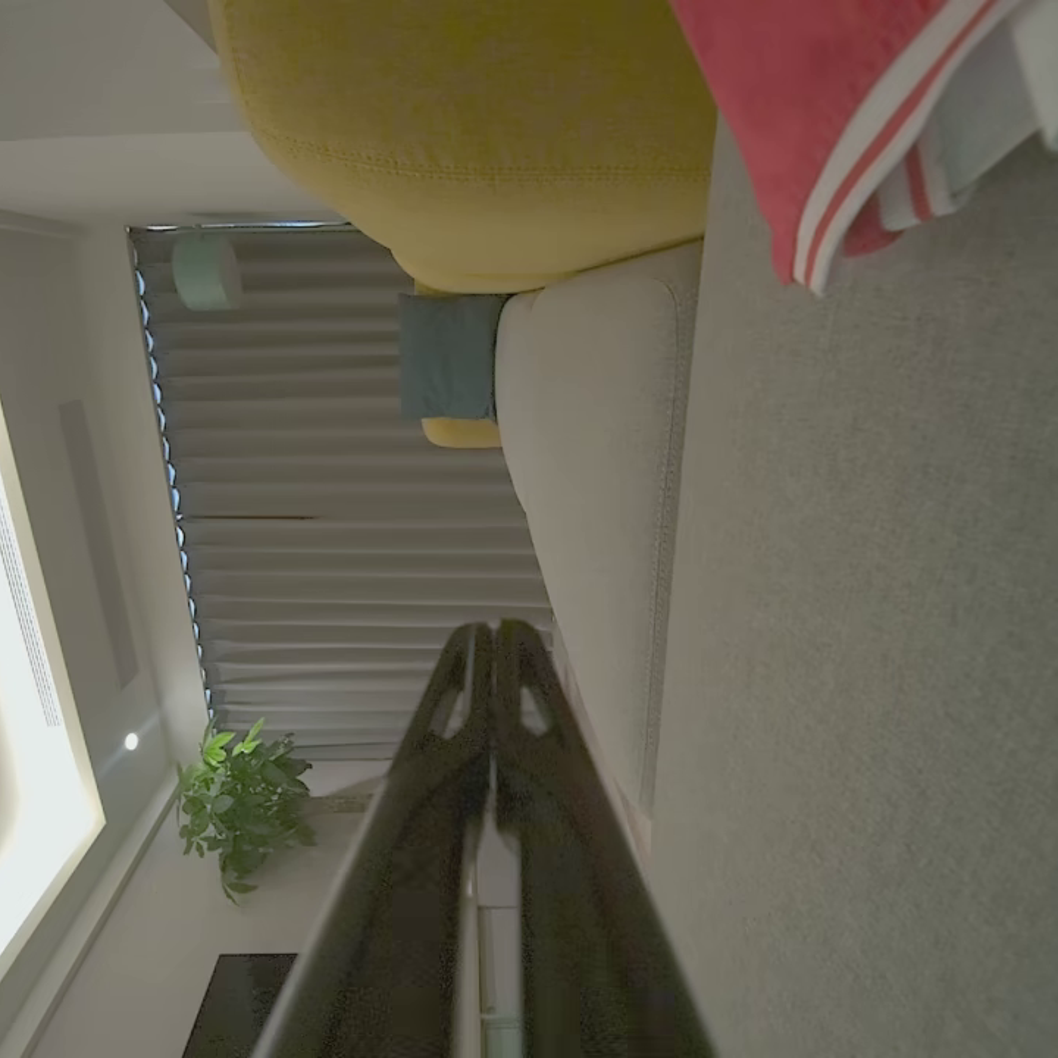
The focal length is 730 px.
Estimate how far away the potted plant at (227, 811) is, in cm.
362.4
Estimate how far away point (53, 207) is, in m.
2.722
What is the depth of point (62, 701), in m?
3.349
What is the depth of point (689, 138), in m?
0.475
